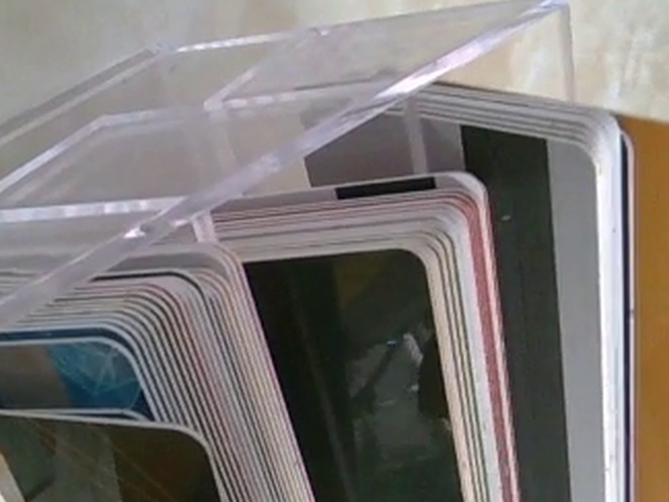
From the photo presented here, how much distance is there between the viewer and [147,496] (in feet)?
0.265

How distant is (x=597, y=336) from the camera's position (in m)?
0.102

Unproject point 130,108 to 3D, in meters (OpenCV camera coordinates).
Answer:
(-0.031, -0.021, 0.122)

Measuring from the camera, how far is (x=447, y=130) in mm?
102

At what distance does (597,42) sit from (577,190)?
0.226 meters

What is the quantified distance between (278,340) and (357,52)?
0.050 meters

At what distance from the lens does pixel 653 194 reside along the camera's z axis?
0.337ft

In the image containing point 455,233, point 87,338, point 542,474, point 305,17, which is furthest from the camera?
point 305,17

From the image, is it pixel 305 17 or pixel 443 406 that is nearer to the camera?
pixel 443 406

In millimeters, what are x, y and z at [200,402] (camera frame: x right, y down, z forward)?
(-13, 15, 79)

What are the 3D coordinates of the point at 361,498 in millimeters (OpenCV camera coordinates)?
(4, 33, 105)

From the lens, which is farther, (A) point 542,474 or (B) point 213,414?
(A) point 542,474

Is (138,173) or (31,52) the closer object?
(138,173)

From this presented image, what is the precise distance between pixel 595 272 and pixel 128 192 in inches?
2.19

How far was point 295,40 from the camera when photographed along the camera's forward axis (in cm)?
14.0

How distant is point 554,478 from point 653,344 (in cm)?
2.3

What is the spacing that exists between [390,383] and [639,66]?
0.282 meters

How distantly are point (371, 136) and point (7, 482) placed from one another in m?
0.059

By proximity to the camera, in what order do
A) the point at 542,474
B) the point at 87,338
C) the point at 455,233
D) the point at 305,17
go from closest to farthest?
1. the point at 87,338
2. the point at 455,233
3. the point at 542,474
4. the point at 305,17

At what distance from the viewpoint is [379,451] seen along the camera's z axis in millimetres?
102

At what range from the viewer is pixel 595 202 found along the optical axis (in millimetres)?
95

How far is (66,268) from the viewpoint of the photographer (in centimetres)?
8.0

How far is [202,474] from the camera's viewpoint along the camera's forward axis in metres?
0.080
